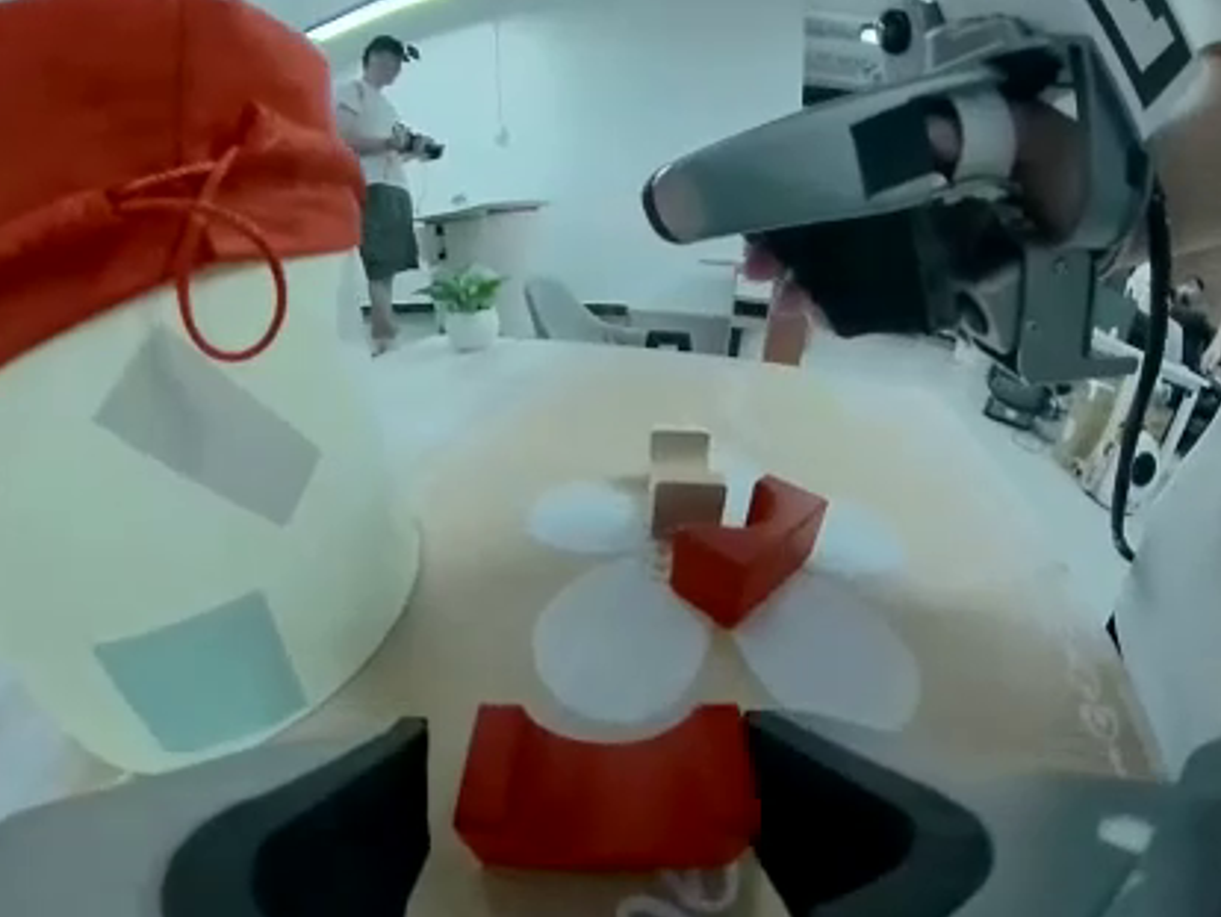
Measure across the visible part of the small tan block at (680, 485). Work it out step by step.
Real size ≈ 3.2 cm
Opposite edges: (647, 485), (724, 485)
Size in pixels = 724 − 647 = 77 px
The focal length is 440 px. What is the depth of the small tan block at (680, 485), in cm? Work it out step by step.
Depth = focal length × real size ÷ size in pixels = 440 × 3.2 ÷ 77 = 18.3 cm
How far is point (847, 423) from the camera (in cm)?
30.6
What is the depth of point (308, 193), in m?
0.09
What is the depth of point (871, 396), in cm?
35.8
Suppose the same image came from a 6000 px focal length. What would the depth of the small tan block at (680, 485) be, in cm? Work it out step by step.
Depth = focal length × real size ÷ size in pixels = 6000 × 3.2 ÷ 77 = 249.4 cm
